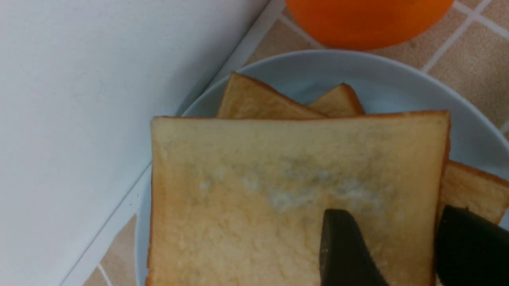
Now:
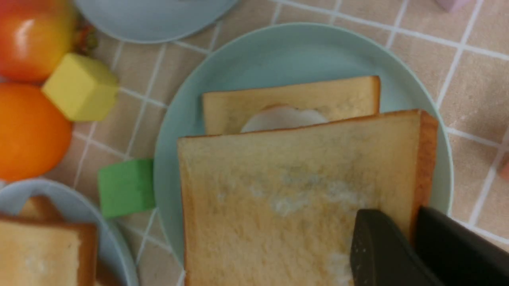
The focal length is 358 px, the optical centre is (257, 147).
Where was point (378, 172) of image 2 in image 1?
moved
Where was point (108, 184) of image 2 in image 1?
out of view
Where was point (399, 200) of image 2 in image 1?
moved
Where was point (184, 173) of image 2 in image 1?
moved
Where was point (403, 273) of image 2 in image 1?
on the gripper
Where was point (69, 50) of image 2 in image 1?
out of view
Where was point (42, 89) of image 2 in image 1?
out of view
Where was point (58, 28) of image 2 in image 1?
out of view
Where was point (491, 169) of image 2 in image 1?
out of view
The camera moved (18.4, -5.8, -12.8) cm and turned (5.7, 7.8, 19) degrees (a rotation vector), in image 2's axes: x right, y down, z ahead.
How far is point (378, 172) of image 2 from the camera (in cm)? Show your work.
Same point in image 1: it moved, so can't triangulate
Depth ≈ 11.0 cm
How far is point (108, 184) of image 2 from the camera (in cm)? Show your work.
Same point in image 1: out of view, so can't triangulate
Depth ≈ 25.6 cm
